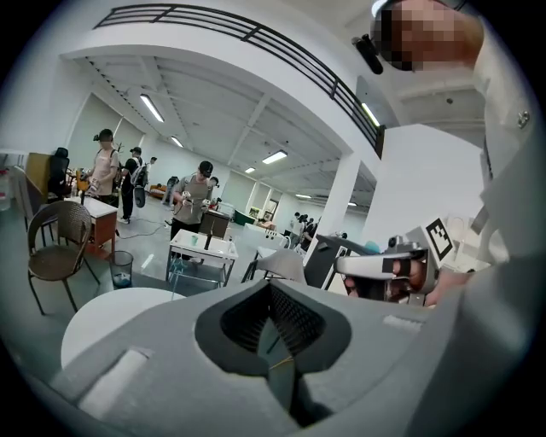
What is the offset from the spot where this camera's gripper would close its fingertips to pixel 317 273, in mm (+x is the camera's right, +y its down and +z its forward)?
(463, 513, 1062)

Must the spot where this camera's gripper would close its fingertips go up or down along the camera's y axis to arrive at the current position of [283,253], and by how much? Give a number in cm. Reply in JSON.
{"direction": "down", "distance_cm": 31.4}

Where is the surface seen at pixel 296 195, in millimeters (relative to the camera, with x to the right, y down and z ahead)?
(1083, -887, 5210)

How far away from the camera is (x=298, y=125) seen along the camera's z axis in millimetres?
1999

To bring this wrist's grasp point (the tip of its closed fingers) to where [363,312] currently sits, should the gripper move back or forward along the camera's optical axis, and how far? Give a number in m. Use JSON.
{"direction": "back", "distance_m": 0.050}

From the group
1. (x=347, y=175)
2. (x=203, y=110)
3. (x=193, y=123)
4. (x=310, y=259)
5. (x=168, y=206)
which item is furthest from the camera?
(x=168, y=206)

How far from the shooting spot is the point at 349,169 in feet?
5.71

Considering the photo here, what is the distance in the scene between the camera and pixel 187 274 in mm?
1200

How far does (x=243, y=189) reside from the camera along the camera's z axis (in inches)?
219.83

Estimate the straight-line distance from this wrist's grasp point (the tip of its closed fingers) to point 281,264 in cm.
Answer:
116.9

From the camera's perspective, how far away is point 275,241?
447.5 centimetres

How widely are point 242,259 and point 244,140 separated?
124.26 inches

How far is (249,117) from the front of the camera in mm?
2134

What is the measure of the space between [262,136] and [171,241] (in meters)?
2.87

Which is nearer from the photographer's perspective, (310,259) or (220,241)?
(310,259)

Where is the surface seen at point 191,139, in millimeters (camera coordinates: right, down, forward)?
(-3060, -3001, 4126)

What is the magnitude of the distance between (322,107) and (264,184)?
4.04 m

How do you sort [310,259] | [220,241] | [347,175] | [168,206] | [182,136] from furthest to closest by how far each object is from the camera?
[168,206], [182,136], [347,175], [220,241], [310,259]

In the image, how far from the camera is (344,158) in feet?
6.02

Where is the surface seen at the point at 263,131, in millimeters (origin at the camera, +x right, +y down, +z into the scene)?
(-153, -1877, 2523)

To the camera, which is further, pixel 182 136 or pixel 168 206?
pixel 168 206

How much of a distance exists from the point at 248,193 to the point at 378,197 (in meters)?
4.80

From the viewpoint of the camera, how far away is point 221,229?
339.1 centimetres

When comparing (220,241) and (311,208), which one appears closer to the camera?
(220,241)

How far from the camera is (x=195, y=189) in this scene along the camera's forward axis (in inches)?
62.60

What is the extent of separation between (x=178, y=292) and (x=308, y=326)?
1570mm

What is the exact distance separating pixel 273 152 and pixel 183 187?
8.867ft
